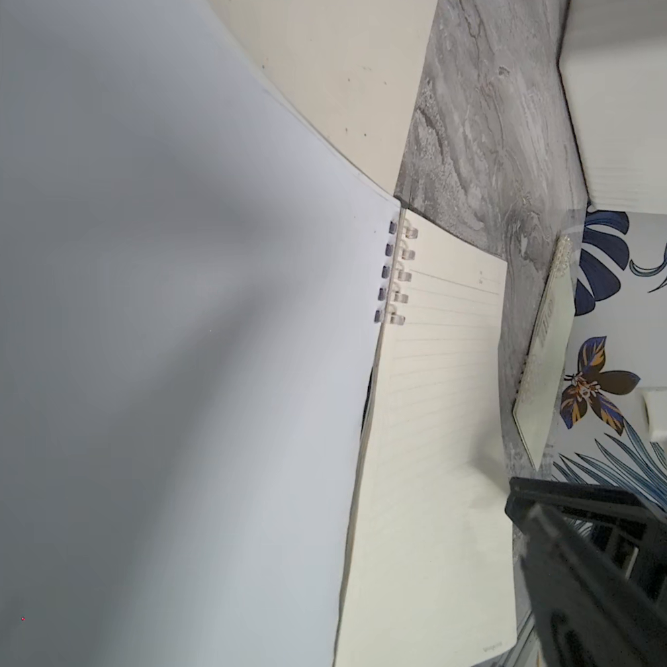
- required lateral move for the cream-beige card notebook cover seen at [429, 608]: Right.
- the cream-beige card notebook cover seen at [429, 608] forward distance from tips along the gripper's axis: 10.8 centimetres.
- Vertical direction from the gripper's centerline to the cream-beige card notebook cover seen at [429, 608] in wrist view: Down.
